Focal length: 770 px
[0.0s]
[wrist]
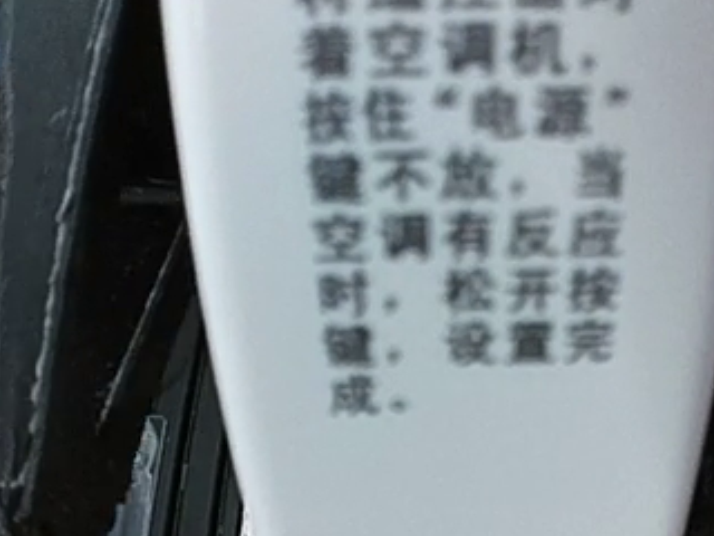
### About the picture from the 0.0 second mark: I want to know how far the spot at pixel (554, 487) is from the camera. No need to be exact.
Approx. 2 inches

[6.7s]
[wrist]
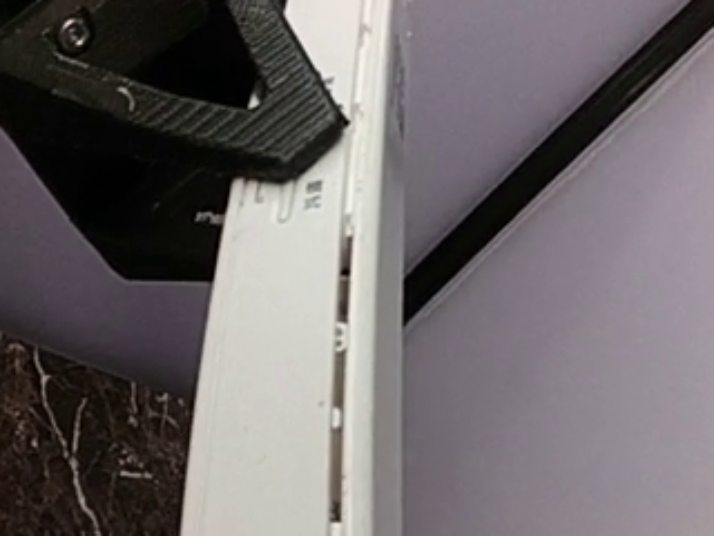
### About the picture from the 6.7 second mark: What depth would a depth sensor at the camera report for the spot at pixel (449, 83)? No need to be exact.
Approx. 30 inches

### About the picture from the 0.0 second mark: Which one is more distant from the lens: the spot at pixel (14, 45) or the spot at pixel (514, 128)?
The spot at pixel (14, 45)

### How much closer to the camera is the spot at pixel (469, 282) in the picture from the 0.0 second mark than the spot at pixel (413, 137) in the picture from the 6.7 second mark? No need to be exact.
30 inches

